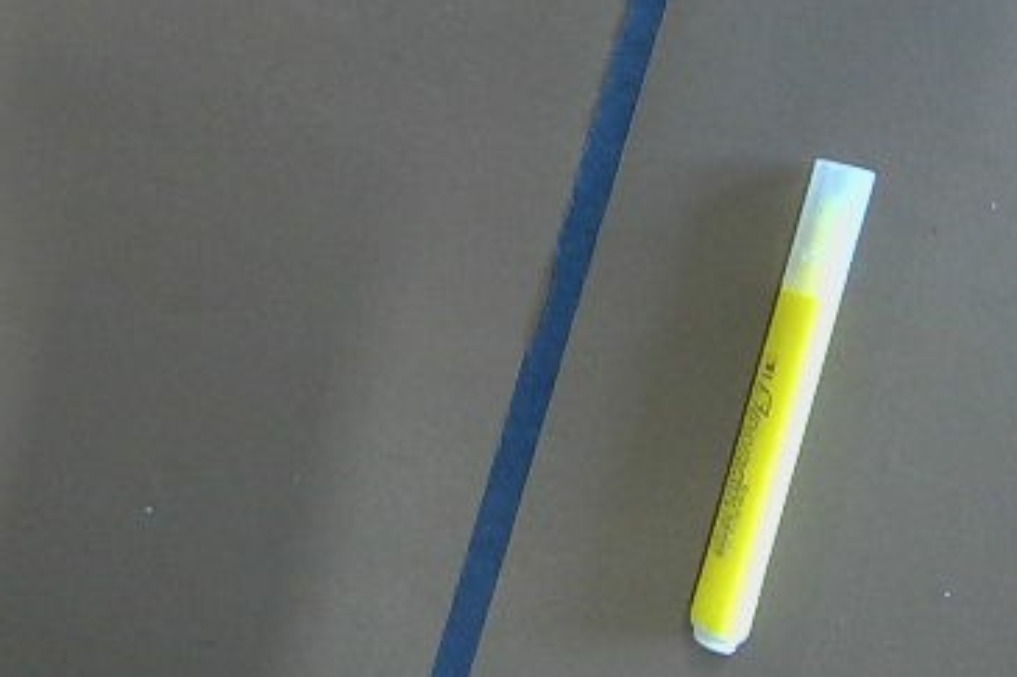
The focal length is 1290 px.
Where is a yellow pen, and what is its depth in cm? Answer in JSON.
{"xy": [834, 207], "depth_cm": 33.5}
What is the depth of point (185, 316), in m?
0.357
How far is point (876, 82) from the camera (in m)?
0.343
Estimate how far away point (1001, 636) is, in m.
0.344
